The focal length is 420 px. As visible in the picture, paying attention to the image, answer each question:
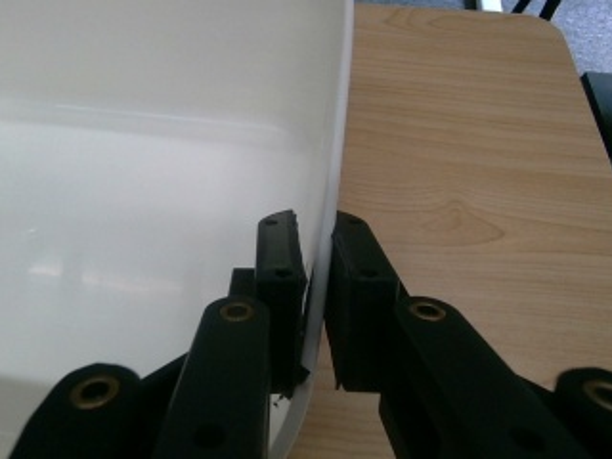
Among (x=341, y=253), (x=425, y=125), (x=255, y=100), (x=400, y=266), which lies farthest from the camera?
(x=425, y=125)

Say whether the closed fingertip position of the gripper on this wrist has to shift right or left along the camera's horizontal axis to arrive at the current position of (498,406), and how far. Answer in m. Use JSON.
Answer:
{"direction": "right", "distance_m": 0.025}

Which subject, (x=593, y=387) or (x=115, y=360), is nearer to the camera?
(x=593, y=387)

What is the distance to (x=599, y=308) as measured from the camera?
0.621ft

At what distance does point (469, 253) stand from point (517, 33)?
182 mm

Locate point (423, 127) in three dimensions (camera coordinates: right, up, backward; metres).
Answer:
(0.066, 0.058, -0.241)

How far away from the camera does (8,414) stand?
14.6 centimetres

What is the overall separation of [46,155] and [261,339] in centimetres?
20.9

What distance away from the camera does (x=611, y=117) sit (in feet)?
3.798

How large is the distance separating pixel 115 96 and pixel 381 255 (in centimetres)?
20.3

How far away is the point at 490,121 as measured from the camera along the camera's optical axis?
0.246m

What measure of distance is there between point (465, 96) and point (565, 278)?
11.9 cm

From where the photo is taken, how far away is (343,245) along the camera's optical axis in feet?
0.287

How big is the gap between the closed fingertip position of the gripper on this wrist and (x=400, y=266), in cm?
9.3

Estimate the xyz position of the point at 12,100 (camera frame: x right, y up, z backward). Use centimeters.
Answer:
(-17.4, 7.7, -23.0)

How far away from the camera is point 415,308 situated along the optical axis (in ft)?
0.243

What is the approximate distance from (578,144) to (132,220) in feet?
0.788

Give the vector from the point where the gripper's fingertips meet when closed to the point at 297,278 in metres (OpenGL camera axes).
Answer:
(0.000, -0.003, 0.035)

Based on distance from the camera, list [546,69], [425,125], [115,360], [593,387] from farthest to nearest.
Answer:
[546,69] > [425,125] > [115,360] > [593,387]

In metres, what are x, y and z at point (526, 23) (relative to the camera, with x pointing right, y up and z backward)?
(0.150, 0.141, -0.298)

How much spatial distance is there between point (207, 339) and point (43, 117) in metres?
0.229

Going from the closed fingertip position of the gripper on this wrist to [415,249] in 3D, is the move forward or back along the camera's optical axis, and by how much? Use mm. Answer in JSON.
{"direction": "forward", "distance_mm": 86}

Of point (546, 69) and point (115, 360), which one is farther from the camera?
point (546, 69)

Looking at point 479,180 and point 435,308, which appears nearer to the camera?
point 435,308

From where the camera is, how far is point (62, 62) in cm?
21.3

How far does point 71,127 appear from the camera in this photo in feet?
0.737

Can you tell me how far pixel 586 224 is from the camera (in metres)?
0.213
